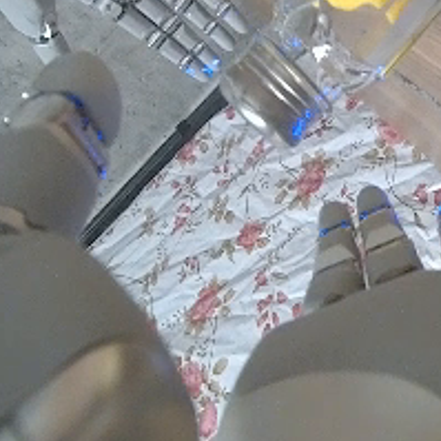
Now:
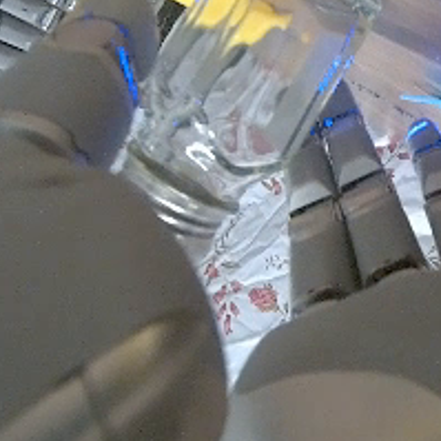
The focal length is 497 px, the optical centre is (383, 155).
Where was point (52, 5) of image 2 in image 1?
out of view
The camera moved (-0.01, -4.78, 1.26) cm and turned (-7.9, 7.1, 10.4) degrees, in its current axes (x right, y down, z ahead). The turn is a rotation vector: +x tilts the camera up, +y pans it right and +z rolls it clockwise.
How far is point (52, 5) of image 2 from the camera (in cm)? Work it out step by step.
In image 1: out of view, so can't triangulate
Depth ≈ 37.2 cm
